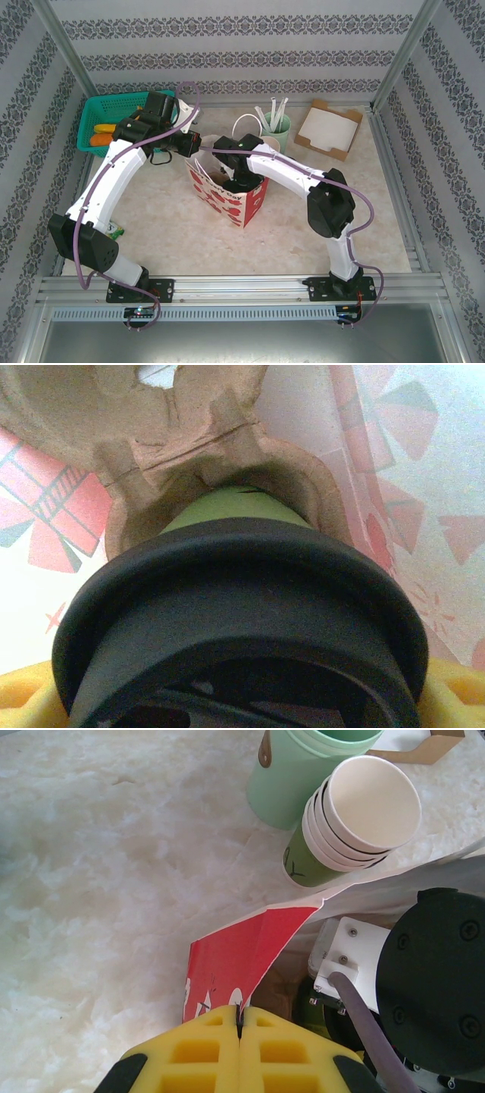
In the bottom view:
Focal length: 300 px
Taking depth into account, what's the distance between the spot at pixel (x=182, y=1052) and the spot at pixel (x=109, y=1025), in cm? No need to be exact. Approx. 29 centimeters.
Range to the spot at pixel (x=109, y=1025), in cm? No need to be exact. Approx. 31 centimeters.
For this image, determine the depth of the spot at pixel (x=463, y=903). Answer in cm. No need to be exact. Approx. 9 centimeters.
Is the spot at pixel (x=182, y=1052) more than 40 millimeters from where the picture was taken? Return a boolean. True
